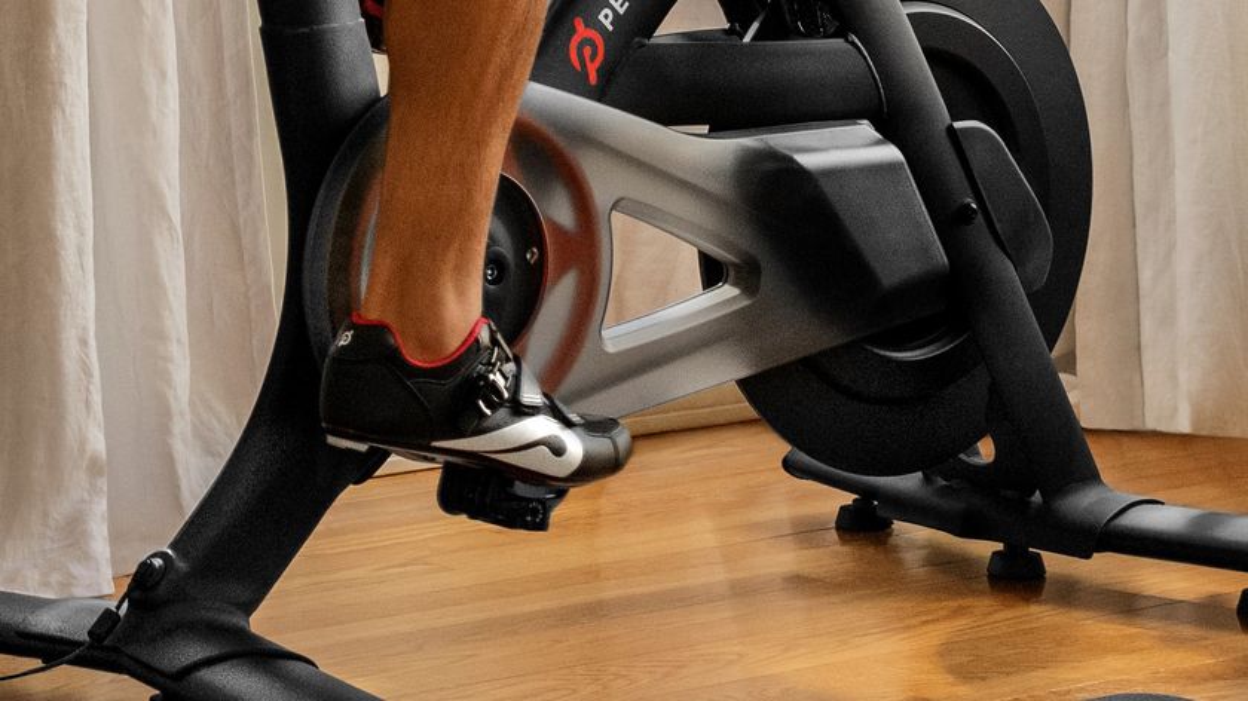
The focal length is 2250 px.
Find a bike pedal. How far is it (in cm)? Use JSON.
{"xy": [496, 498], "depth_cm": 195.4}
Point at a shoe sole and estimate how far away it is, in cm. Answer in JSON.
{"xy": [462, 459], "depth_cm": 187.2}
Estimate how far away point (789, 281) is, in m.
2.306
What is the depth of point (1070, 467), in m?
2.346
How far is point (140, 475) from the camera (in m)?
2.731
